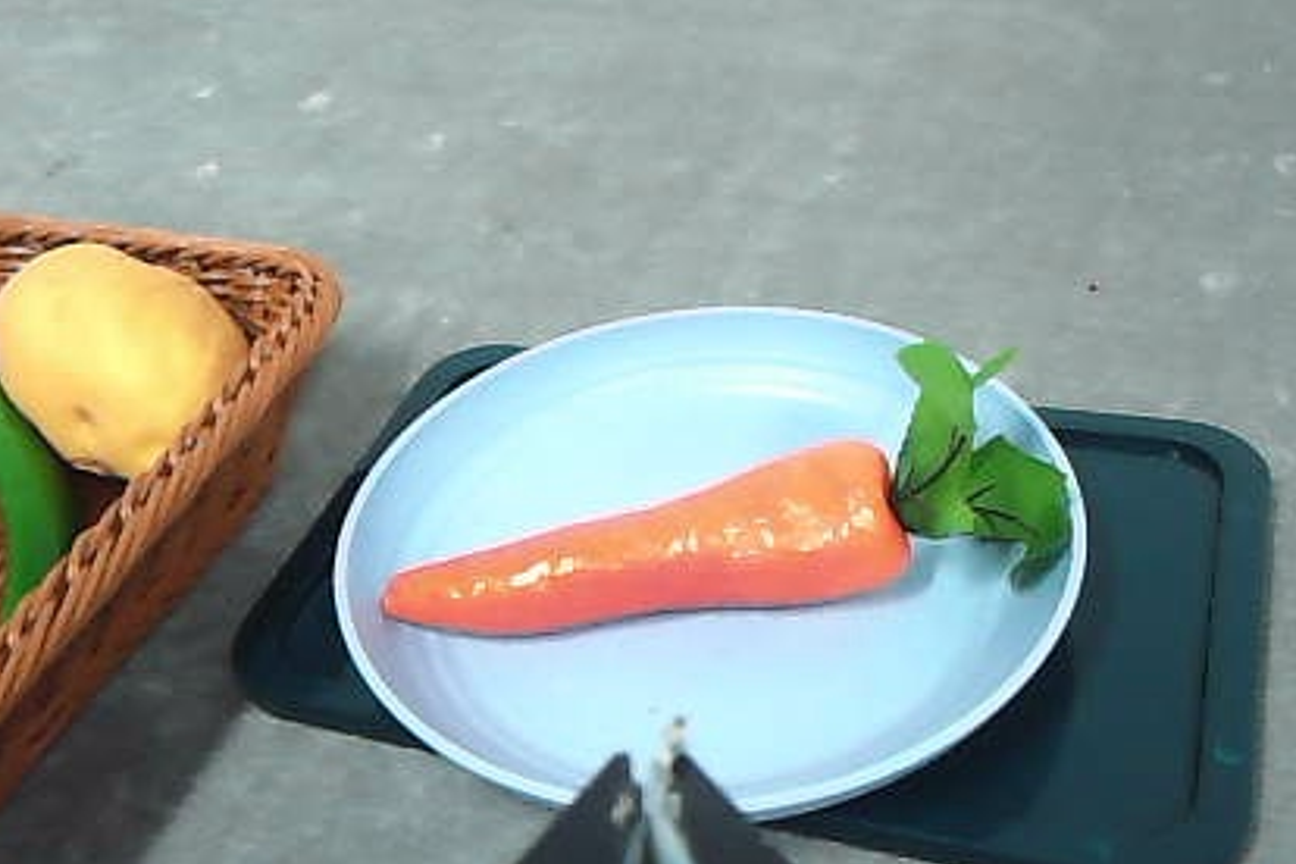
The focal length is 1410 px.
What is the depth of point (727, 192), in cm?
55.5
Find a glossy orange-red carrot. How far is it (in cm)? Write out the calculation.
Position in the image: (655, 546)
Opposite edges: (450, 631), (889, 506)
Apparent span = sqrt((889 - 450)^2 + (631 - 506)^2) = 456 px
Actual span ≈ 11.9 cm
Depth = focal length * actual span / apparent span = 1410 * 11.9 / 456 = 36.8 cm
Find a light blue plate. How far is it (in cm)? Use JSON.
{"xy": [533, 452], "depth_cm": 42.3}
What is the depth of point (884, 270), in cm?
50.3
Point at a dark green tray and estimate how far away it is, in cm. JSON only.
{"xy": [1162, 684], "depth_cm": 34.7}
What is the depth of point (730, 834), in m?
0.110
